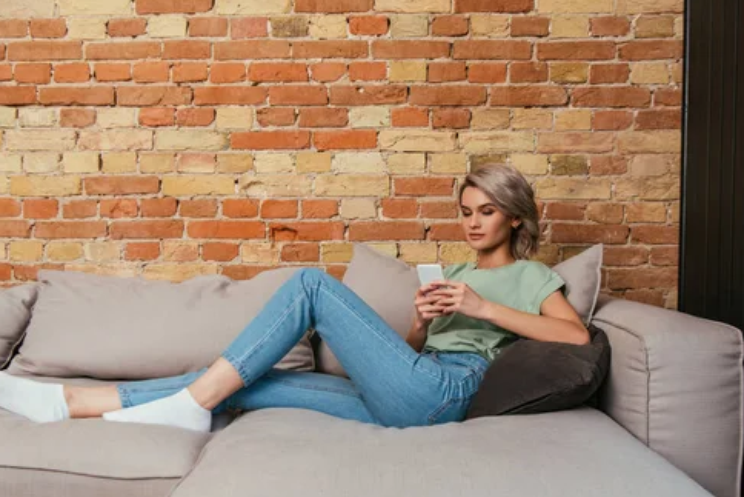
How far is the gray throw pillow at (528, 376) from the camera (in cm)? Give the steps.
Edge pixels: (474, 395), (610, 364)
True size ~ 31.6 cm
Size in pixels = sqrt((610 - 474)**2 + (395 - 364)**2) = 139 px
Focal length ~ 720 px
Depth = focal length * true size / size in pixels = 720 * 31.6 / 139 = 163.7 cm
